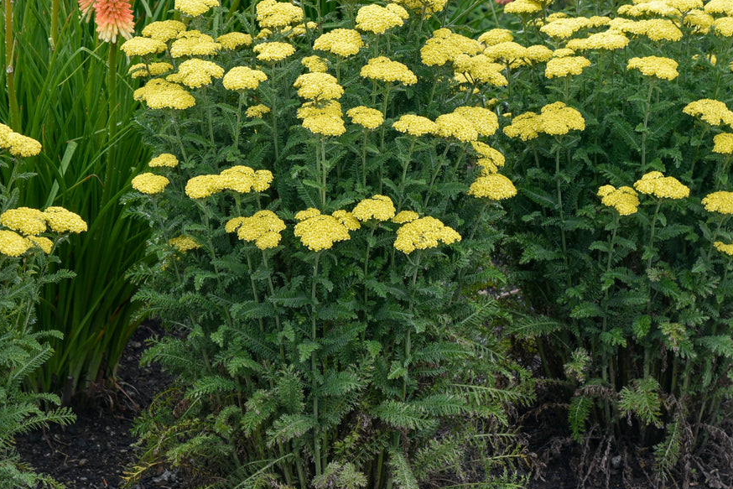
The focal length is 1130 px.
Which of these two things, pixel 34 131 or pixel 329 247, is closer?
pixel 329 247

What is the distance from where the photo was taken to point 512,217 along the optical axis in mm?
4269

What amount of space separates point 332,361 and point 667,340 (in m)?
1.22

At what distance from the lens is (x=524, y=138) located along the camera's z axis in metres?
3.90

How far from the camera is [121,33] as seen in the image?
161 inches

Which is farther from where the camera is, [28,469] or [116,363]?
[116,363]

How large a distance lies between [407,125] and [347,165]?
341 millimetres

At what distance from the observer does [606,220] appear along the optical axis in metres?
3.94

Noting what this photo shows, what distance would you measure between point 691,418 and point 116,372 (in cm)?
232

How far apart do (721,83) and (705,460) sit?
1.51 meters

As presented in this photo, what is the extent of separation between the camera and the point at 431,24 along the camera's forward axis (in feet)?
14.4

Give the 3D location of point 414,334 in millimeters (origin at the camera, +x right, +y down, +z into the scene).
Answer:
(149, 276, 3510)

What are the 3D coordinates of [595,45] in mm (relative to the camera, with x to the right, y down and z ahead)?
(774, -673, 3793)

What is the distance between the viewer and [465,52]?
11.9ft

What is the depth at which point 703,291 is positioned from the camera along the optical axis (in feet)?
12.9

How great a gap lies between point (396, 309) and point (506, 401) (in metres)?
0.87

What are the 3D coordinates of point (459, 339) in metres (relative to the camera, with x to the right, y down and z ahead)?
(0.29, 0.30, 3.61)

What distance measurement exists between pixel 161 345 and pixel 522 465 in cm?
161

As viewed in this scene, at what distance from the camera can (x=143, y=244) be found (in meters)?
4.41

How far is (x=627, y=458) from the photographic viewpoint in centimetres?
440
